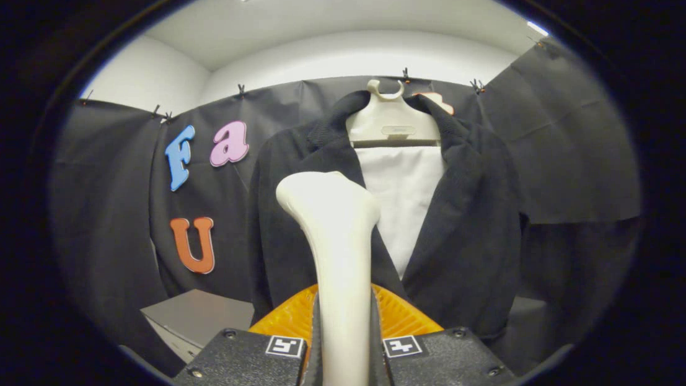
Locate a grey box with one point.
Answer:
(197, 318)

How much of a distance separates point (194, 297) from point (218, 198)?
475mm

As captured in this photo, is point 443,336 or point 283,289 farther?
point 283,289

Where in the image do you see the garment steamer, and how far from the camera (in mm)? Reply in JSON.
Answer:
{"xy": [338, 253], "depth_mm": 115}

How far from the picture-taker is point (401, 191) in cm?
22.2

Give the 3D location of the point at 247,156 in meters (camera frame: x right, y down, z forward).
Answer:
(-0.390, -0.177, 0.741)

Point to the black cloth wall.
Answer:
(566, 153)

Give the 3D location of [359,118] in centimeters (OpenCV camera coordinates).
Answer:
(2.3, -12.3, 26.6)

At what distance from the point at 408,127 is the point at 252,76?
116.7 cm

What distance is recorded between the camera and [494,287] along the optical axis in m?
0.167

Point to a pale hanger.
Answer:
(391, 124)

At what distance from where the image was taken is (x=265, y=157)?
0.262 metres

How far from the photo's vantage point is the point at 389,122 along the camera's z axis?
10.19 inches

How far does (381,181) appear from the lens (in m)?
0.228

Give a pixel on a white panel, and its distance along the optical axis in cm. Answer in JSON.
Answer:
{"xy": [403, 197], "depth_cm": 21.9}

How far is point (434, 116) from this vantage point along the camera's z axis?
25.1 cm

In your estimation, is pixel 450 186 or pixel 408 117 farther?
pixel 408 117

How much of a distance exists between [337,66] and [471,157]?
0.973 meters

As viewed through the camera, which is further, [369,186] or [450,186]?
[369,186]

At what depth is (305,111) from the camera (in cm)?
74.8

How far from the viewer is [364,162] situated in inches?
9.22

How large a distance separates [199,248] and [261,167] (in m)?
0.771

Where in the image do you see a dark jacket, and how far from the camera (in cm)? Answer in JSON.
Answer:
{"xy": [473, 228], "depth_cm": 19.4}
